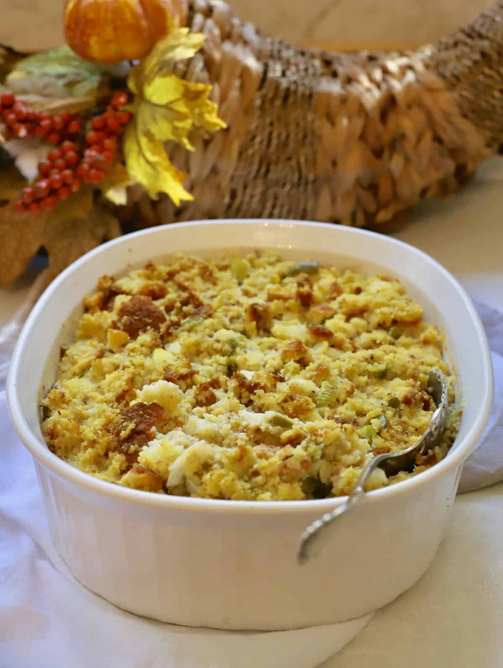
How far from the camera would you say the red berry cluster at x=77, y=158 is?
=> I'd say 79.9 centimetres.
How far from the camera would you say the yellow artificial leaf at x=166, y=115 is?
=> I'd say 79.8 centimetres.
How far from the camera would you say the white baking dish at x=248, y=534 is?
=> I'd say 52.1 centimetres.
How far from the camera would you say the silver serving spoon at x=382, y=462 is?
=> I'd say 56.2 centimetres.
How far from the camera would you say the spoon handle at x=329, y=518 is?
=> I'd say 49.9 centimetres.
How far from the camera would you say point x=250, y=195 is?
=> I'd say 86.5 centimetres.
